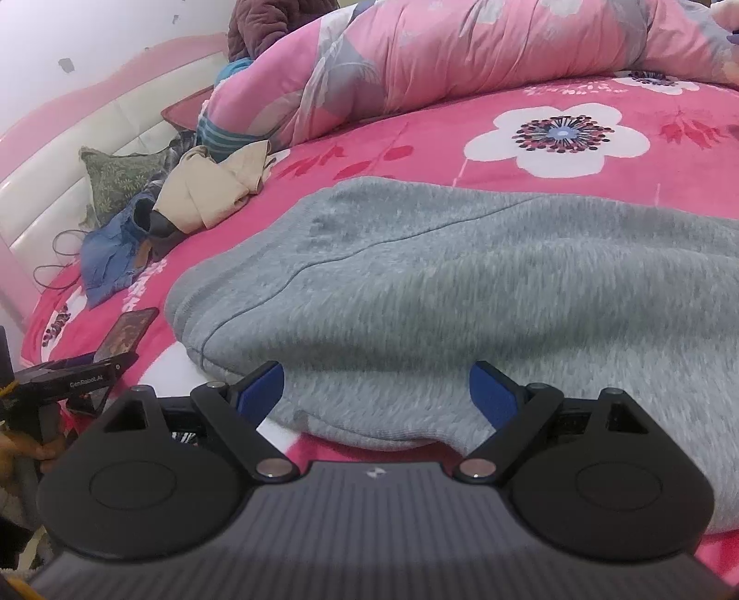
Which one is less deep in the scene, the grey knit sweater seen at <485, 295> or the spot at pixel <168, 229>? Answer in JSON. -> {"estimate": "grey knit sweater seen at <485, 295>"}
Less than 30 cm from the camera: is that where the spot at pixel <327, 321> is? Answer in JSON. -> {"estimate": true}
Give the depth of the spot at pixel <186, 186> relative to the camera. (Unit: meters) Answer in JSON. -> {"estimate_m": 0.509}
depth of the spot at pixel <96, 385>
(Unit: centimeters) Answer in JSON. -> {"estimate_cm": 24.2}
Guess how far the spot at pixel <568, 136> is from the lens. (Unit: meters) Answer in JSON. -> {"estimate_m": 0.329}
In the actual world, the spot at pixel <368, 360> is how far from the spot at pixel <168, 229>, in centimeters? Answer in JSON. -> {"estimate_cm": 48.5}
